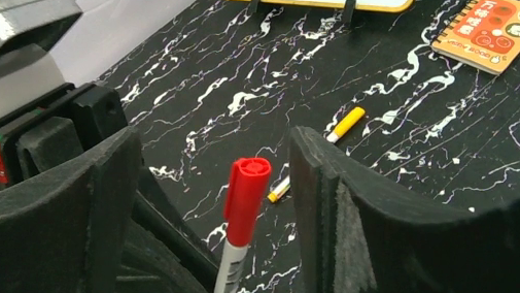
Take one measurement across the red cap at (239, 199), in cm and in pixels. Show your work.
Actual span ≈ 1.3 cm
Opposite edges: (228, 197), (261, 205)
Span in the image = √((261 - 228)² + (205 - 197)²) = 34 px
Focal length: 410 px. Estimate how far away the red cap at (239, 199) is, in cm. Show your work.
Distance = focal length · actual span / span in the image = 410 · 1.3 / 34 = 15.7 cm
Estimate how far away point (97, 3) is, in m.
0.662
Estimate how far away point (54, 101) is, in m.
0.193
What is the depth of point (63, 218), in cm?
7.5
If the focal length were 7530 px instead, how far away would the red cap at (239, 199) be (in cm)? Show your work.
Distance = focal length · actual span / span in the image = 7530 · 1.3 / 34 = 287.9 cm
